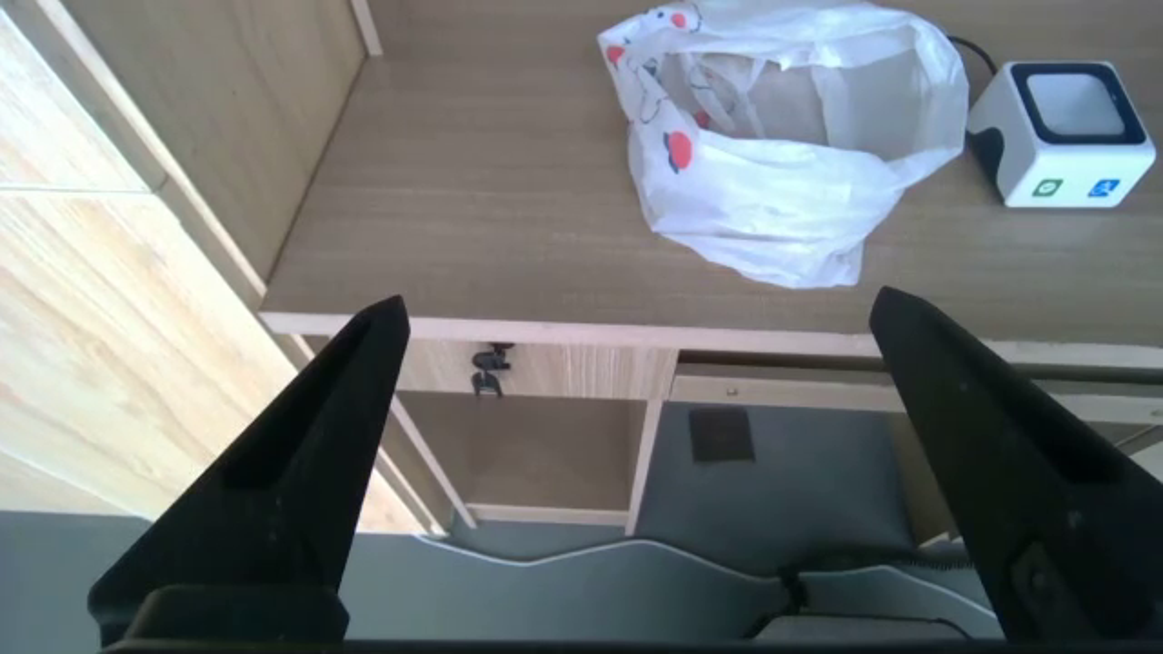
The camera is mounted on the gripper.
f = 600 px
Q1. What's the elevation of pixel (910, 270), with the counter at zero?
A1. Approximately 0 millimeters

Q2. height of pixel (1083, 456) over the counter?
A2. Approximately 274 millimeters

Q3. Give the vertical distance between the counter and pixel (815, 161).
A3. Approximately 96 millimeters

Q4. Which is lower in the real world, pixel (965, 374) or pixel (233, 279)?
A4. Pixel (233, 279)

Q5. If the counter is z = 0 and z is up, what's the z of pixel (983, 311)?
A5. Approximately 0 millimeters

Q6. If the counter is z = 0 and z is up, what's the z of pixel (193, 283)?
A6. Approximately 19 millimeters

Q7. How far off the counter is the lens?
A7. Approximately 352 millimeters

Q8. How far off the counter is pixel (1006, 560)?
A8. Approximately 262 millimeters

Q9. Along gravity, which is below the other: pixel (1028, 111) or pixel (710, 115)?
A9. Pixel (710, 115)

